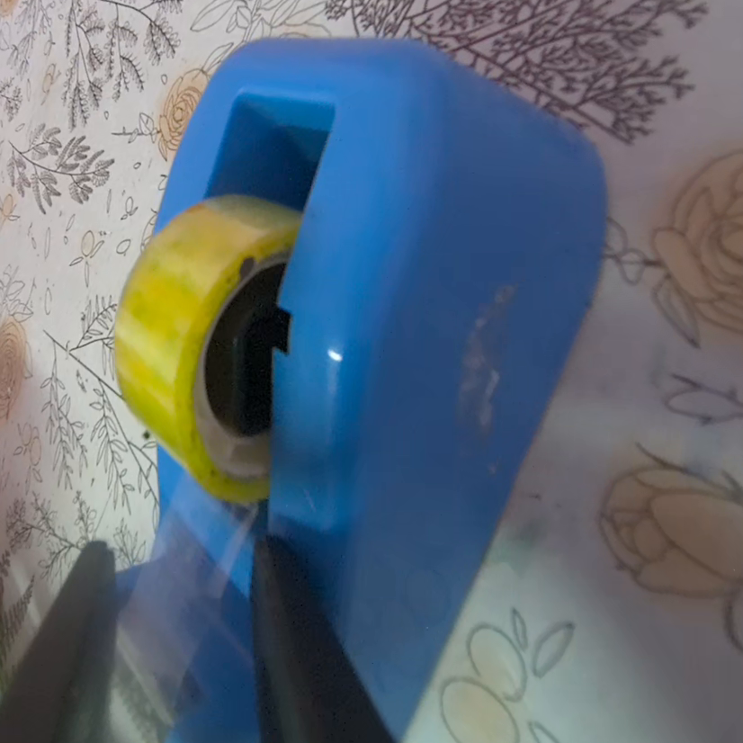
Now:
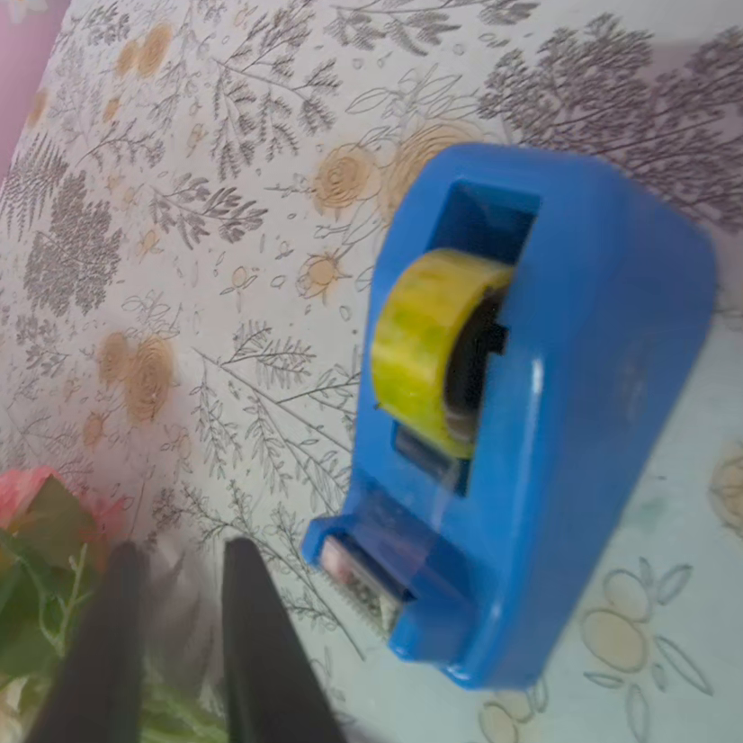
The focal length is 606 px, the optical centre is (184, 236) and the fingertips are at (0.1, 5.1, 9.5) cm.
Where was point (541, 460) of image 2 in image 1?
[357, 490]
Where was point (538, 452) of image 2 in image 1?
[350, 479]
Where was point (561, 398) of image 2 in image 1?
[375, 403]
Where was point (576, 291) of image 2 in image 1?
[380, 248]
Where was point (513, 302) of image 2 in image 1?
[297, 273]
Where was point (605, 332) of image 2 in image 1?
[432, 307]
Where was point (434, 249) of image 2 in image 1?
[210, 199]
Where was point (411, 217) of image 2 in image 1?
[190, 153]
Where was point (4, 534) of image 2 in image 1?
out of view
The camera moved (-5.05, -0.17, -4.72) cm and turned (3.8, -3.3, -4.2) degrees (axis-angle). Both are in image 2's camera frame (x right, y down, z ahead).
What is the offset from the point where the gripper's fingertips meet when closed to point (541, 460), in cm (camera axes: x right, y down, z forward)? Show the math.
In image 1: (357, 490)
Lens distortion: small
With the camera's turn undone = (357, 490) rotated by (-3.8, 3.3, 4.2) degrees = (380, 558)
Shift in x = 380 - 541 = -161 px
Pixels from centre = 380 - 184 = 196 px
Depth = (focal length × move right - pixels from centre × move ahead) / shift = (606 × (-5.05) - 196 × (-4.72)) / (-161) = (-3060.3 - (-925.12)) / (-161) = -2135.18 / (-161) = 13.3 cm
Right of the camera ≈ 7.9 cm
Down from the camera ≈ 4.6 cm
From the fingertips = (right, down, depth) - fingertips = (7.9, 4.6, 13.3) - (0.1, 5.1, 9.5) = (7.8, -0.5, 3.8) cm
Is that point where the fingertips would close? no
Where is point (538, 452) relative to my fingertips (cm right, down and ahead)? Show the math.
In image 1: (350, 479)
Lens distortion: small
With the camera's turn undone = (350, 479) rotated by (-3.8, 3.3, 4.2) degrees = (373, 545)
Shift in x = 373 - 538 = -165 px
Pixels from centre = 373 - 184 = 189 px
Depth = (focal length × move right - pixels from centre × move ahead) / shift = (606 × (-5.05) - 189 × (-4.72)) / (-165) = (-3060.3 - (-892.08)) / (-165) = -2168.22 / (-165) = 13.1 cm
Right of the camera ≈ 7.6 cm
Down from the camera ≈ 4.4 cm
From the fingertips = (right, down, depth) - fingertips = (7.6, 4.4, 13.1) - (0.1, 5.1, 9.5) = (7.5, -0.7, 3.6) cm
Is that point where the fingertips would close? no
